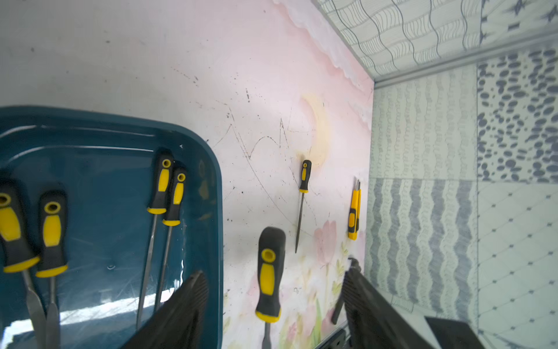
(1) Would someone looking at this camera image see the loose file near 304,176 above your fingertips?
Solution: yes
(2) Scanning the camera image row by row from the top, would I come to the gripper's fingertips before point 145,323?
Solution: yes
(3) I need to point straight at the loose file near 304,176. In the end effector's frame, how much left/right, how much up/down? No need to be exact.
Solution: 6 centimeters right, 10 centimeters down
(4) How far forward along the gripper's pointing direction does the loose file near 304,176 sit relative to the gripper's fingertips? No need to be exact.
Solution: about 28 centimeters
